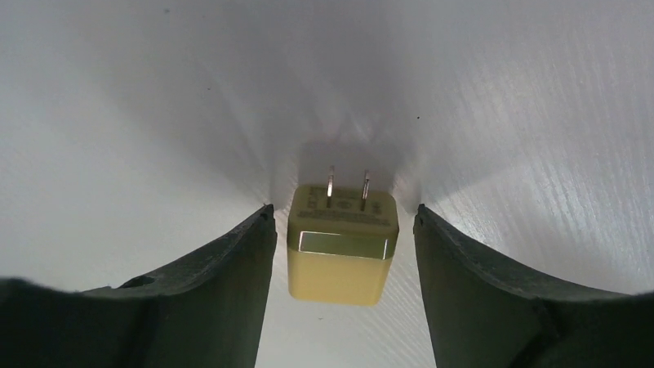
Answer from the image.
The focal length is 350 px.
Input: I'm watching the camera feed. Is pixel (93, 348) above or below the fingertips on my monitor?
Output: below
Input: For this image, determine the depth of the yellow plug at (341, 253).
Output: 5.2 in
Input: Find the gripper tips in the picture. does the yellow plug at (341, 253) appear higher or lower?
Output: lower
